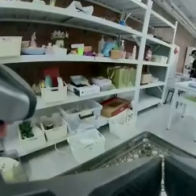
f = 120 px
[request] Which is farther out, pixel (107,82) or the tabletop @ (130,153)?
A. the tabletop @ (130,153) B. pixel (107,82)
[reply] B. pixel (107,82)
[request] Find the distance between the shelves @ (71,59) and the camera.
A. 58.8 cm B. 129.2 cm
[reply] B. 129.2 cm
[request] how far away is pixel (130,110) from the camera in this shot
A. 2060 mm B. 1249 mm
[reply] A. 2060 mm
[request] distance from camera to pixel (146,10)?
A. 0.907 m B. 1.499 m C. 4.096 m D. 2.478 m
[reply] B. 1.499 m
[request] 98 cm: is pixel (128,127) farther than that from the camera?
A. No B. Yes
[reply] B. Yes
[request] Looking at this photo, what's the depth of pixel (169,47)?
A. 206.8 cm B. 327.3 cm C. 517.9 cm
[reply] A. 206.8 cm
